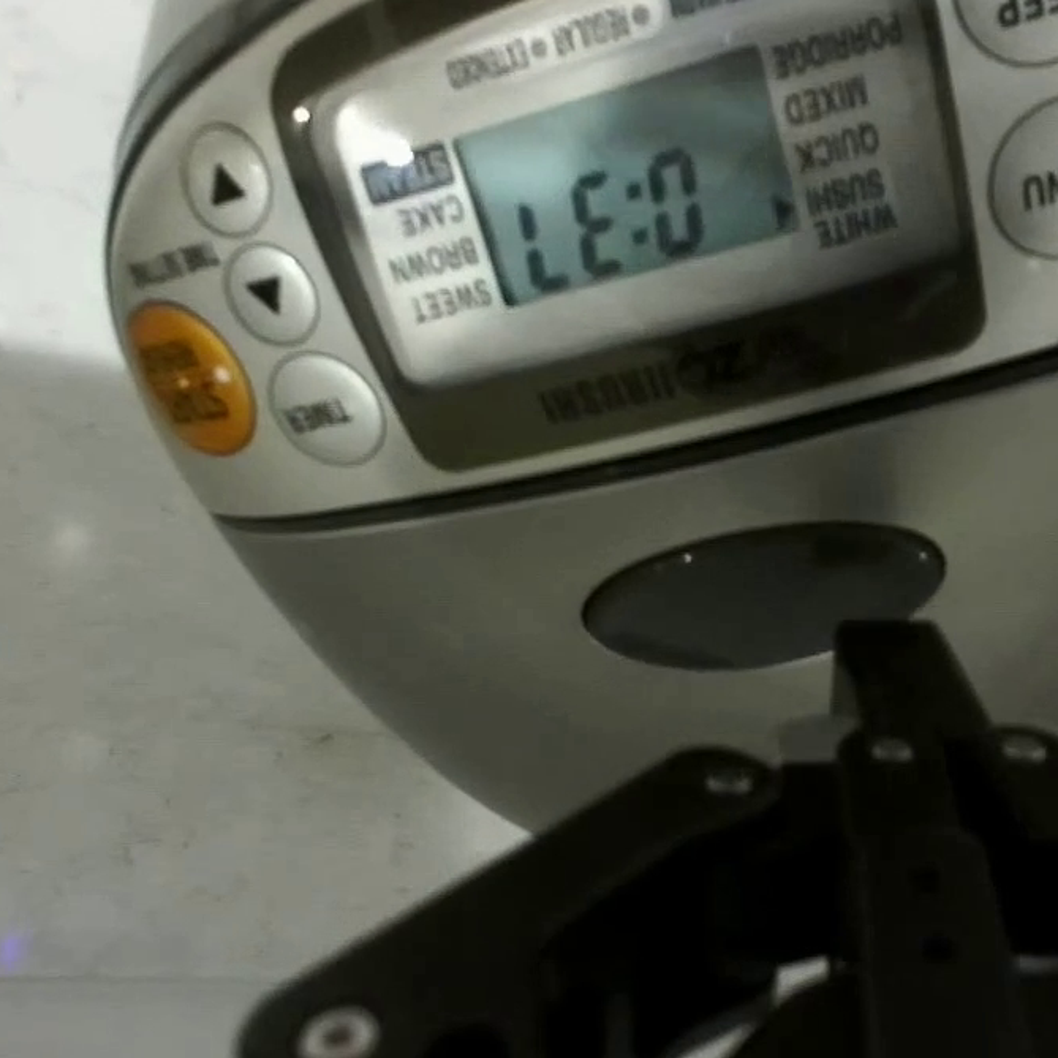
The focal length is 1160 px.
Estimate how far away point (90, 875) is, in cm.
66.4
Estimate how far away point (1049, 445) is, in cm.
17.2
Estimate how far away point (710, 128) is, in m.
0.15
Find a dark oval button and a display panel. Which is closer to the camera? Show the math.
Dark oval button: at (764, 593), depth ~ 18.9 cm
Display panel: at (634, 182), depth ~ 15.6 cm
Depths: 15.6 < 18.9
Closer to the camera: display panel
